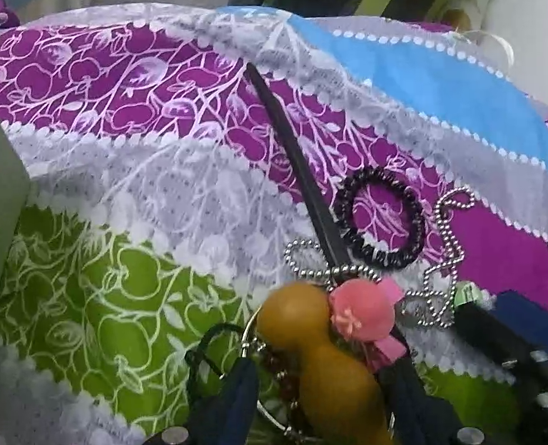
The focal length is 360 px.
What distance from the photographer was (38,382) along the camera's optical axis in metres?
0.106

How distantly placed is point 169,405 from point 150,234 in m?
0.061

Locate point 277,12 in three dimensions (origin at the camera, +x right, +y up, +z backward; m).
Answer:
(-0.003, 0.154, -0.232)

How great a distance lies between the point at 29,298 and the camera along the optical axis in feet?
0.386

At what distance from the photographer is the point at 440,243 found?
183mm

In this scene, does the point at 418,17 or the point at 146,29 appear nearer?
the point at 146,29

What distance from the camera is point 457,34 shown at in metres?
0.241

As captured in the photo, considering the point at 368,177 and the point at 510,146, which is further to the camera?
the point at 510,146

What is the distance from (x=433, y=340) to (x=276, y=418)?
0.087 meters

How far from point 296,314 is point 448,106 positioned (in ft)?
0.637

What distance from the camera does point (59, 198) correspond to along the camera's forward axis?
0.131 meters

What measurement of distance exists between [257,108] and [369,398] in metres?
0.136

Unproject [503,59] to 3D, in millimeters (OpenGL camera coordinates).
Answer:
(298, 237, -387)

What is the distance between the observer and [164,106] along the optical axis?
15.9 cm

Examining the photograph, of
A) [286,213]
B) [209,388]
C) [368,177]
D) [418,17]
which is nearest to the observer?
[209,388]

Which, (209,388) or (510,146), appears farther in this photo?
(510,146)

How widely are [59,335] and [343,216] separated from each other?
132 mm

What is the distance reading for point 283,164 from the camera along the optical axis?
0.547 ft

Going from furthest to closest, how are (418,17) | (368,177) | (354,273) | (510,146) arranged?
(418,17), (510,146), (368,177), (354,273)

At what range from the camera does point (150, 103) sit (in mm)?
163

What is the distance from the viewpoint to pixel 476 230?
0.195 m

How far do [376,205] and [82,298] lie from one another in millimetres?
141

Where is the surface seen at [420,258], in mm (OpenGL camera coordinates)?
(75, -18, -175)
